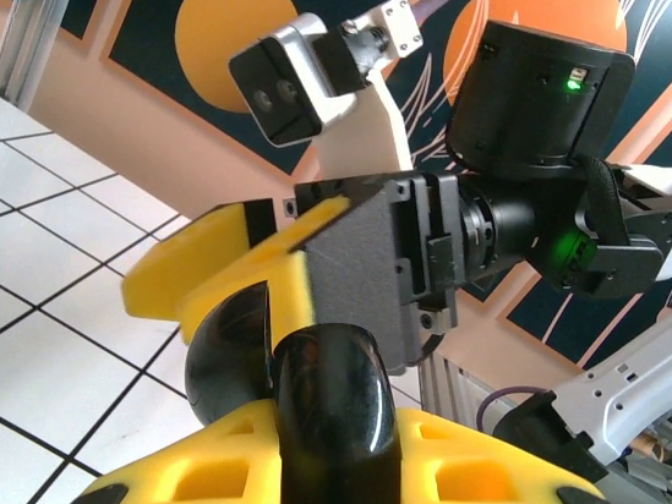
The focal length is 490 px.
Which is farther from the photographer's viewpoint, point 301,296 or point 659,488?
point 659,488

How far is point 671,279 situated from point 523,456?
0.756m

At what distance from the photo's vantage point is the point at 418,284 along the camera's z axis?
170 millimetres

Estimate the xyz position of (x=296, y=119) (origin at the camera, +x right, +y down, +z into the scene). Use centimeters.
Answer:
(-1.6, -5.3, 19.2)

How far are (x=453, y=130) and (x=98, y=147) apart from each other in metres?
0.646

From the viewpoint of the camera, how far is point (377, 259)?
146mm

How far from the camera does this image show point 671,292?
2.228 ft

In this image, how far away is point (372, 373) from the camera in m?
0.080

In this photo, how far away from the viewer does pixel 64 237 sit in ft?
1.585

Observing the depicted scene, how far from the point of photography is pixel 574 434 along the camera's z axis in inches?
15.76

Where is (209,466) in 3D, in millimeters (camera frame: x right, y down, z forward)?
(-18, 31, 70)

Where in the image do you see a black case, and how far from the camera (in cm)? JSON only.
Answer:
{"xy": [323, 411], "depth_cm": 7.2}

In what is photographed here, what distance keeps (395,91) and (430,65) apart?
55 millimetres

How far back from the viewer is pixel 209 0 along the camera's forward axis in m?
0.647

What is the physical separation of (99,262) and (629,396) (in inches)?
19.74

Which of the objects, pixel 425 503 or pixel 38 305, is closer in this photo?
pixel 425 503

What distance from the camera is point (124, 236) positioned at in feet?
1.788

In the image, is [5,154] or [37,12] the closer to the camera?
[5,154]
